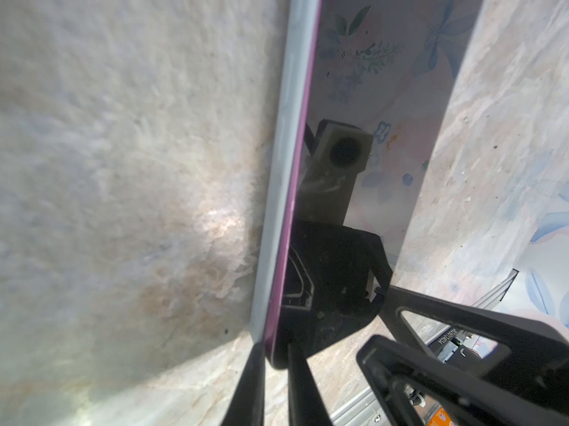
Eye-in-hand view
**Question:** Seen from the camera, which is farther off, the spot at pixel column 215, row 343 or the spot at pixel column 558, row 325?
**Answer:** The spot at pixel column 558, row 325.

**Question:** Seen from the camera, which is farther off, the spot at pixel column 395, row 336 or the spot at pixel column 230, row 71?
**Answer:** The spot at pixel column 395, row 336.

**Question:** Seen from the camera, which is farther off, the spot at pixel column 85, row 271 or the spot at pixel column 480, row 182?
**Answer:** The spot at pixel column 480, row 182.

**Question:** Straight-line distance, the spot at pixel column 85, row 271 to the spot at pixel column 480, row 182?
**Answer:** Approx. 244 mm.

**Question:** How much is the distance from the spot at pixel column 558, row 325 to the spot at pixel column 395, row 336?
**Answer:** Approx. 584 mm.

**Question:** What's the depth of the spot at pixel column 117, row 285 in this frame?
**Answer:** Approx. 64 mm.

